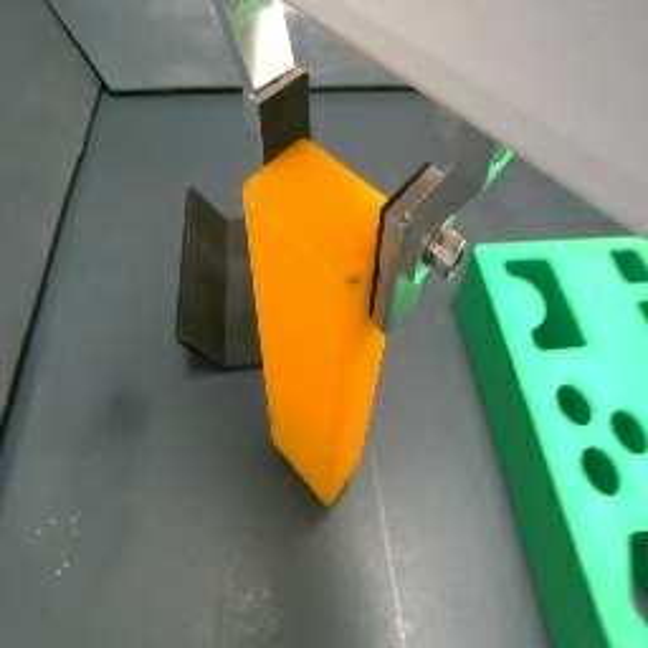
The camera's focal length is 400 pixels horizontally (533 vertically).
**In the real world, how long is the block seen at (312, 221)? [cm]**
16.3 centimetres

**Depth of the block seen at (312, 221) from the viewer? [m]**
0.136 metres

